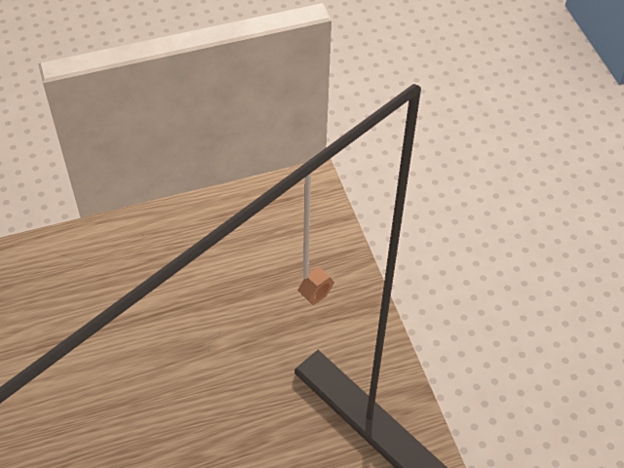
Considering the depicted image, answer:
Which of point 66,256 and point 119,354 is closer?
point 119,354

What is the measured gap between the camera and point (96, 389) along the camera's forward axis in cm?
92.7

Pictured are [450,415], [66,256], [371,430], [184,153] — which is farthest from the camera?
[450,415]

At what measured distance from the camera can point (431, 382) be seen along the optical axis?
1882mm

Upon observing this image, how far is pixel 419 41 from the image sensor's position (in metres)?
2.398

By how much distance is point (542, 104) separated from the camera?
2.288 metres

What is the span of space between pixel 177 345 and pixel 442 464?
264 mm

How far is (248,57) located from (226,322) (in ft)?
2.234

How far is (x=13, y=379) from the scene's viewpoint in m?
0.456

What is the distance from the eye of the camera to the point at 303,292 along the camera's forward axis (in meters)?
0.617

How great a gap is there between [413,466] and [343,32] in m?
1.675

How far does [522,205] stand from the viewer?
6.967 ft

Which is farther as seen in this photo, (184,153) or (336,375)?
(184,153)

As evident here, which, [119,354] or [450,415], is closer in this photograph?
[119,354]

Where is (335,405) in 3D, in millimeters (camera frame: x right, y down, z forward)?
(21, 151, 909)

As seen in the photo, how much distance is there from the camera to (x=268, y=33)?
153.0 centimetres

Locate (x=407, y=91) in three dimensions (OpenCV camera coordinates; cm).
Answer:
(5.2, -7.8, 56.2)

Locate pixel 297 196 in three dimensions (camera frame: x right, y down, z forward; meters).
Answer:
(-0.015, -0.039, 1.058)

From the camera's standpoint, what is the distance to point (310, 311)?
0.978 metres

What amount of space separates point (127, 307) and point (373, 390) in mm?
409

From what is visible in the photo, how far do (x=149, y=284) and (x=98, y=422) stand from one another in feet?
1.503

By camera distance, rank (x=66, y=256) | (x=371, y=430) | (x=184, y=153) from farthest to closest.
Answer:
1. (x=184, y=153)
2. (x=66, y=256)
3. (x=371, y=430)

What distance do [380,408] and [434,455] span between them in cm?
6.2
